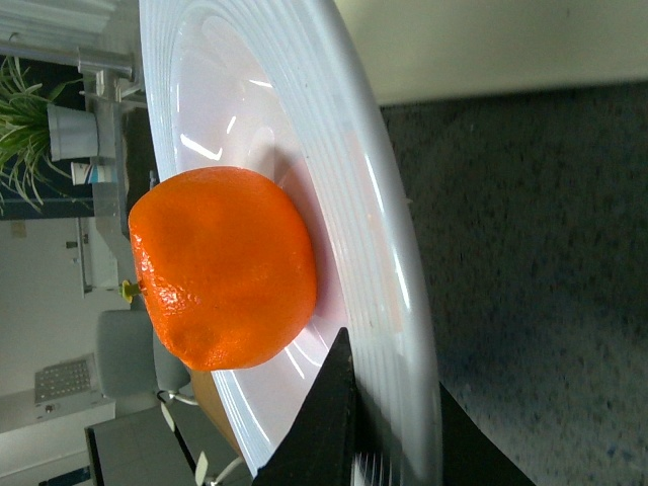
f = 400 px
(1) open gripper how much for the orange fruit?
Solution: 5.4 centimeters
